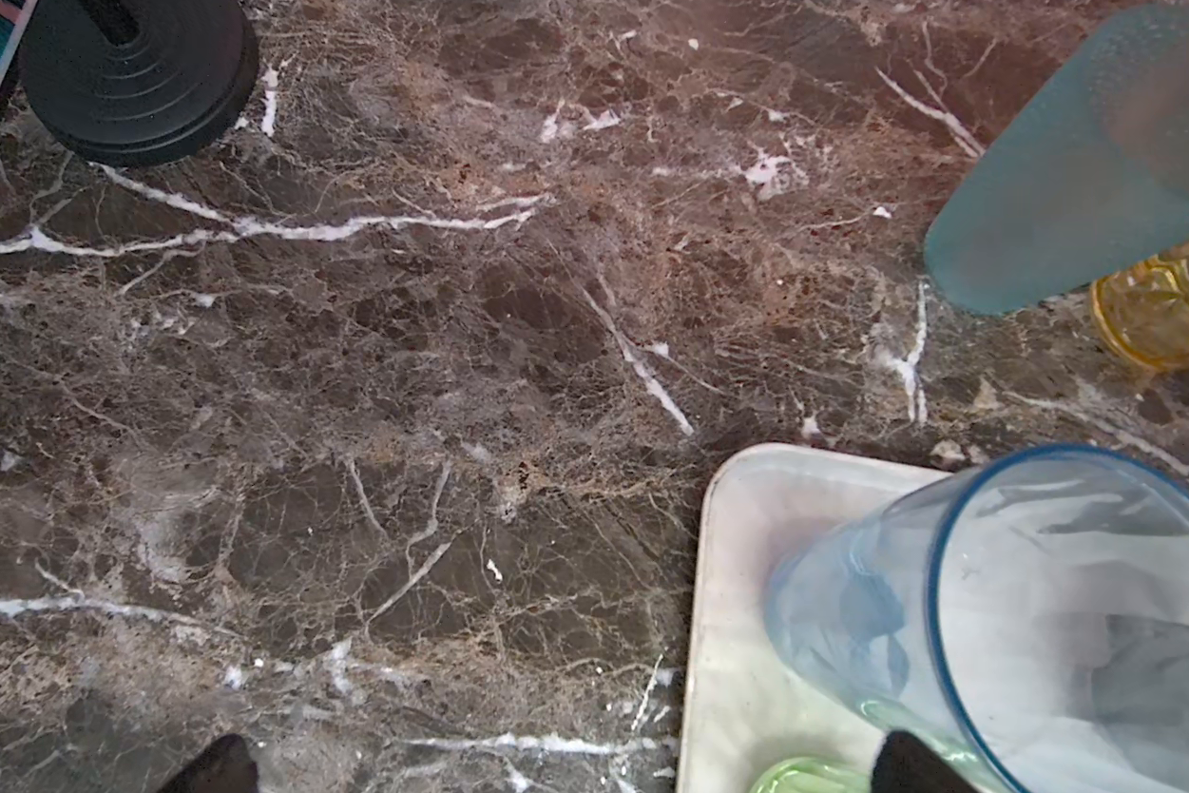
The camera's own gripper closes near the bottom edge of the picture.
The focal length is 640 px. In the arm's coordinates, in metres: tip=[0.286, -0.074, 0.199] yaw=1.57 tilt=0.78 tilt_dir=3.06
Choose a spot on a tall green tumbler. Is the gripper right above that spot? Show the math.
Tall green tumbler: at (1156, 138)
Spot straight below the gripper: (528, 674)
Gap right in the image: about 0.210 m
Gap up in the image: about 0.165 m
Image right, in the arm's axes = (cos(yaw), sin(yaw)) = (cos(1.57), sin(1.57)) = (0.001, 1.000)
Image up, in the arm's axes = (-sin(yaw), cos(yaw)) = (-1.000, 0.001)
Move = gap right * image right + gap up * image up = 0.210 * (0.001, 1.000) + 0.165 * (-1.000, 0.001) = (-0.165, 0.210) m
New position = tip + move = (0.286, -0.074) + (-0.165, 0.210) = (0.121, 0.136) m
Distance to move = sqrt((-0.165)^2 + 0.210^2) = 0.267 m
Lined up (within 0.02 m)? 0.267 >= 0.02, so no
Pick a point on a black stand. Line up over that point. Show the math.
Black stand: at (142, 47)
Spot straight below the gripper: (528, 674)
Gap right in the image: about -0.194 m
Gap up in the image: about 0.276 m
Image right, in the arm's axes = (cos(yaw), sin(yaw)) = (cos(1.57), sin(1.57)) = (0.001, 1.000)
Image up, in the arm's axes = (-sin(yaw), cos(yaw)) = (-1.000, 0.001)
Move = gap right * image right + gap up * image up = -0.194 * (0.001, 1.000) + 0.276 * (-1.000, 0.001) = (-0.276, -0.194) m
New position = tip + move = (0.286, -0.074) + (-0.276, -0.194) = (0.010, -0.268) m
Distance to move = sqrt((-0.276)^2 + (-0.194)^2) = 0.337 m
Lined up to begin with (within 0.02 m)? 0.337 >= 0.02, so no
